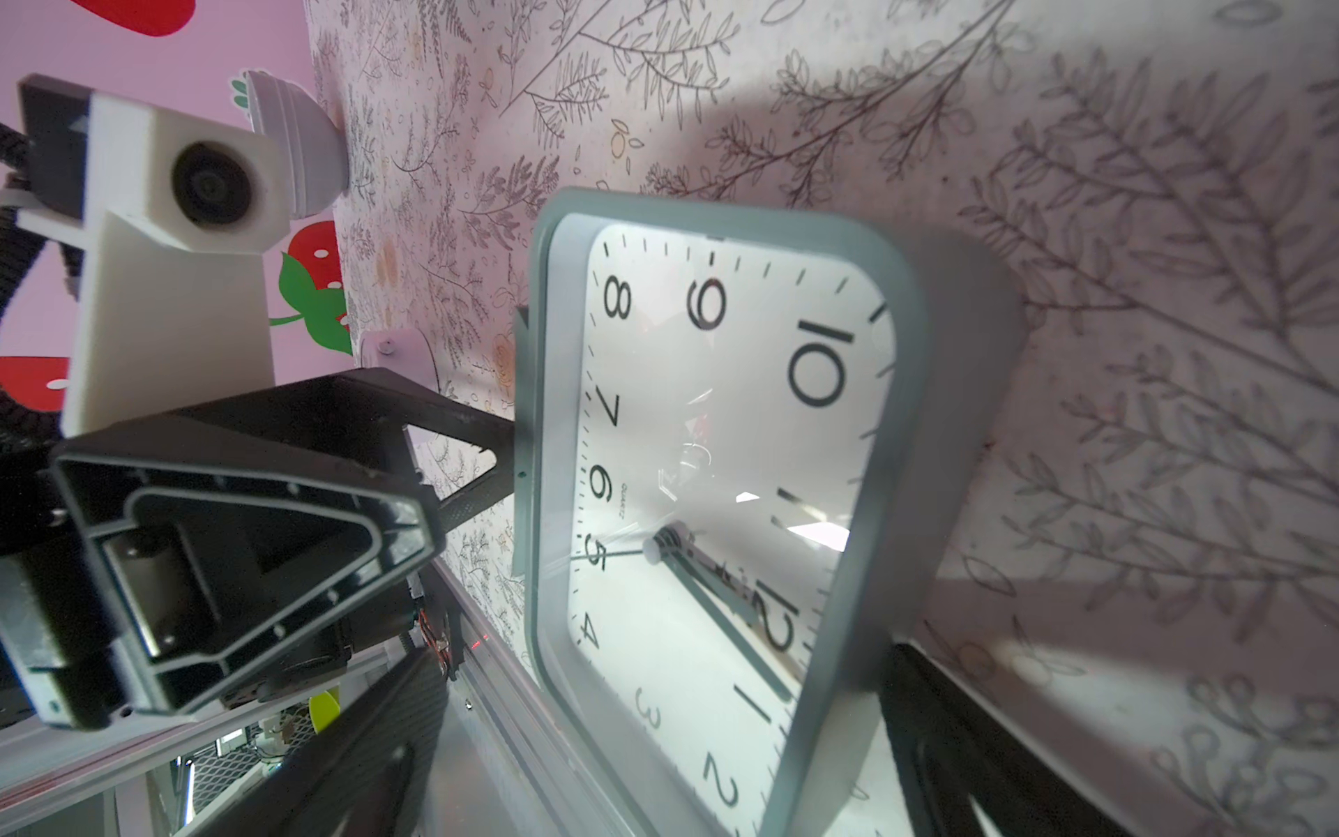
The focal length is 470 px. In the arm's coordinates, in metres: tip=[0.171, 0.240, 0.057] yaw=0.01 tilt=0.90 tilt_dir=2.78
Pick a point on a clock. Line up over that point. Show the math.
Clock: pixel (725, 463)
Spot straight below the gripper: (740, 630)
Offset right in the image ≈ -0.008 m
Offset up in the image ≈ 0.036 m
Image right, in the arm's axes = (cos(yaw), sin(yaw)) = (cos(0.01), sin(0.01)) = (1.000, 0.010)
Image up, in the arm's axes = (-sin(yaw), cos(yaw)) = (-0.010, 1.000)
Move = offset right × image right + offset up × image up = -0.008 × (1.000, 0.010) + 0.036 × (-0.010, 1.000) = (-0.008, 0.036) m
Goal = tip + move = (0.171, 0.240) + (-0.008, 0.036) = (0.163, 0.276) m
Length of the move = √((-0.008)² + 0.036²) = 0.037 m
Lined up before moving (within 0.02 m)? 0.037 ≥ 0.02, so no
